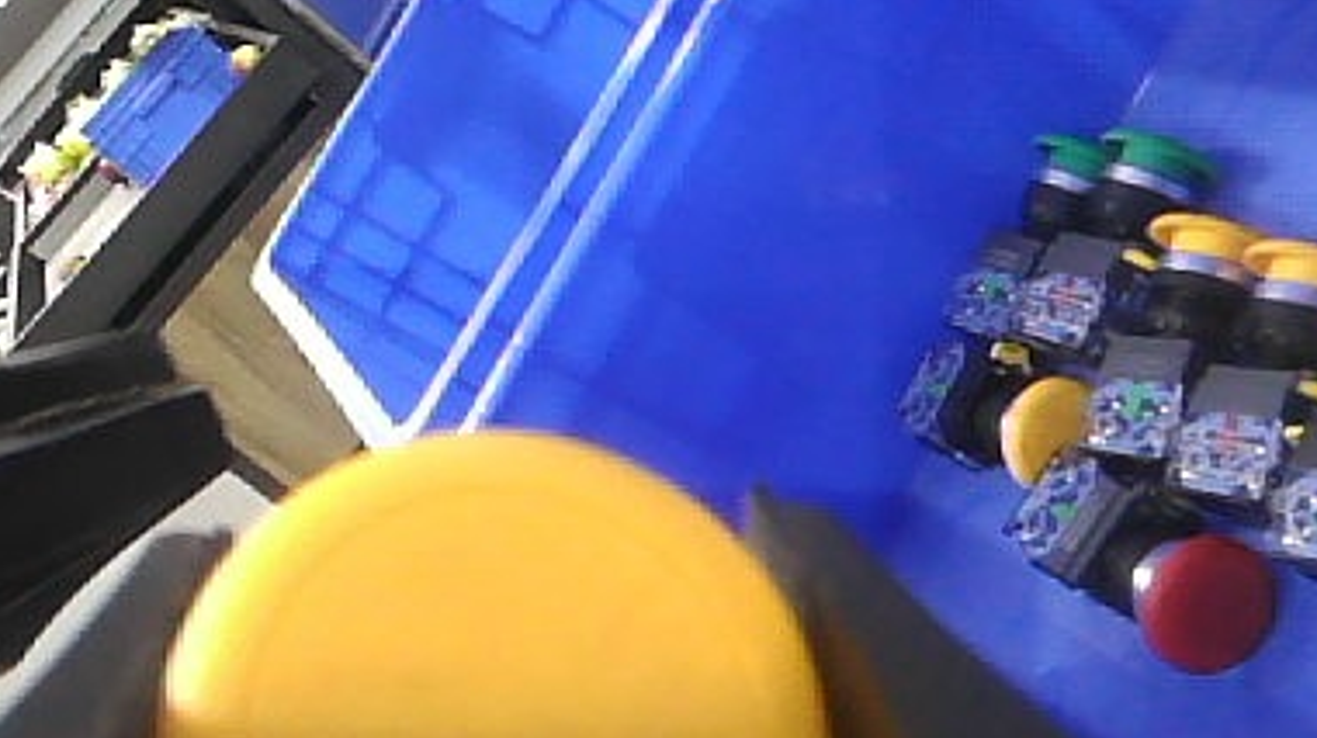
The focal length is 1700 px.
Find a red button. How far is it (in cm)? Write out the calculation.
Location: (1204, 608)
Edge pixels: (1135, 606), (1273, 606)
Apparent size = 1273 - 1135 = 138 px
Real size ≈ 3.5 cm
Depth = focal length * real size / apparent size = 1700 * 3.5 / 138 = 43.1 cm
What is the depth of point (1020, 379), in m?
0.565
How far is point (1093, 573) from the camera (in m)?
0.489
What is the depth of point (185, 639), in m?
0.094
